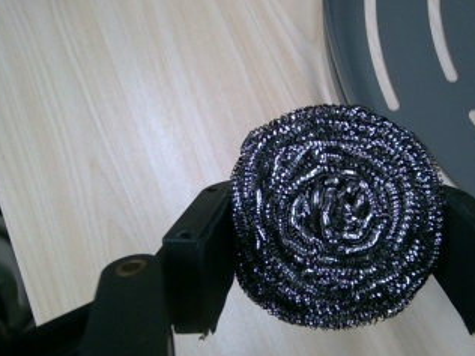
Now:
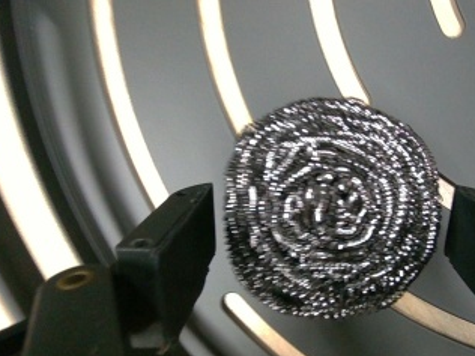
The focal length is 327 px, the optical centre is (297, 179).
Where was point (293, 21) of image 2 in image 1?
out of view
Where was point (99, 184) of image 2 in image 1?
[349, 60]
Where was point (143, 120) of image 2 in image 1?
[382, 32]
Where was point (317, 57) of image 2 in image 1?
out of view
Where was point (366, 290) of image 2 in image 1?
moved
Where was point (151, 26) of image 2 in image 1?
out of view
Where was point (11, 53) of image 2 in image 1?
out of view
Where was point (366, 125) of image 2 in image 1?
moved
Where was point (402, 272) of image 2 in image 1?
moved
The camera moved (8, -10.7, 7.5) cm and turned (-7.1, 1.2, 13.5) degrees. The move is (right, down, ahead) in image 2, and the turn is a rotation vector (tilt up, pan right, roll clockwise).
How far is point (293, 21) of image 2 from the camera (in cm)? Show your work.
In image 1: out of view, so can't triangulate
Depth ~ 11.3 cm
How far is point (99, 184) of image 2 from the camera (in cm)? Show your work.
In image 1: (349, 60)
Lens distortion: small
Without the rotation = (349, 60) rotated by (7.1, -1.2, -13.5) degrees = (309, 4)
Disparity in x = 309 - 99 = 210 px
Pixels from centre = 309 - 297 = 12 px
Depth = (focal length * move right - pixels from centre * move ahead) / disparity = (327 * 8 - 12 * 7.5) / 210 = (2616 - 90) / 210 = 2526 / 210 = 12.0 cm
